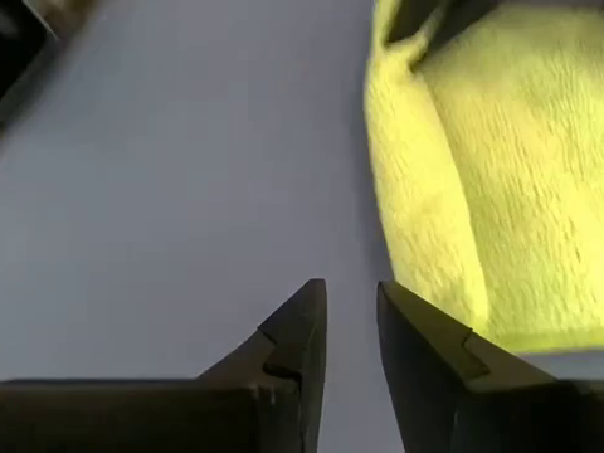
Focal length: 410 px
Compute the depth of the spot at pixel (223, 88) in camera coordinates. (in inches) 7.9 in
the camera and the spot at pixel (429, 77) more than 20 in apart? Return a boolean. False
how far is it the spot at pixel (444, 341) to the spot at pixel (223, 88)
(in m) 0.170 m
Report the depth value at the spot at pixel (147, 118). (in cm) 19.4 cm
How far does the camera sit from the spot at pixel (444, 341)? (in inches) 2.8 in
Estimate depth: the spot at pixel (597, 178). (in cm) 18.8 cm
